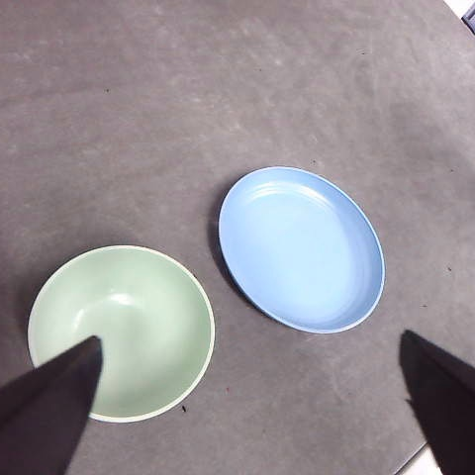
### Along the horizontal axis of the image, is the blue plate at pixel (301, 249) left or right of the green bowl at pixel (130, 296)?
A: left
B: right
B

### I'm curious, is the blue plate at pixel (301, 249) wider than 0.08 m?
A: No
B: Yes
B

